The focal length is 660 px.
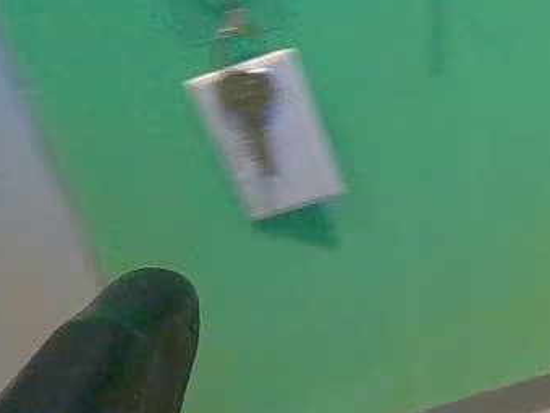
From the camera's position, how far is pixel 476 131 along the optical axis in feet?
1.12

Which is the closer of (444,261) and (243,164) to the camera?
(243,164)

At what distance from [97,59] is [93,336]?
24.0cm

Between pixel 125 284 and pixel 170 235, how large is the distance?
24.9cm

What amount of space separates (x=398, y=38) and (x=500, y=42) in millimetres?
54

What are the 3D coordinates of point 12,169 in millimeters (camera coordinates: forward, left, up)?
(324, 120, 17)

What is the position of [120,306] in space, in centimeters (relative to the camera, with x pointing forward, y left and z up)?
(8.5, 1.9, -1.3)

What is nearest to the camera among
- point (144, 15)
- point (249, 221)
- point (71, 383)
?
point (71, 383)

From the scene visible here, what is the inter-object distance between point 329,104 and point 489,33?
8.7cm

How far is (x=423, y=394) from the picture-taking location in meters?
0.43

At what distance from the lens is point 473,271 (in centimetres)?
38.5

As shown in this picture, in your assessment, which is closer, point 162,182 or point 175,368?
point 175,368

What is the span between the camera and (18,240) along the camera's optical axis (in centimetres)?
34.2

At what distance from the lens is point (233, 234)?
345mm

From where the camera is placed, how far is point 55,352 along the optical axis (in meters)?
0.08

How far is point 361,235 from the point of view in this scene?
0.36 m

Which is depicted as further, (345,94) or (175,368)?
(345,94)

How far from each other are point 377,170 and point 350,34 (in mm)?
72

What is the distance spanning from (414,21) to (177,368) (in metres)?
0.26

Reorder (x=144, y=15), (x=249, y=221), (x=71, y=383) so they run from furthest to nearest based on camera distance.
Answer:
(x=249, y=221) > (x=144, y=15) > (x=71, y=383)

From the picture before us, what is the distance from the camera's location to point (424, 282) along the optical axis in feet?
1.25

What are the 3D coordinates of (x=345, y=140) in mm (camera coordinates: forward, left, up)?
(331, -36, 33)

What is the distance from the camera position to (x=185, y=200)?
1.091 feet
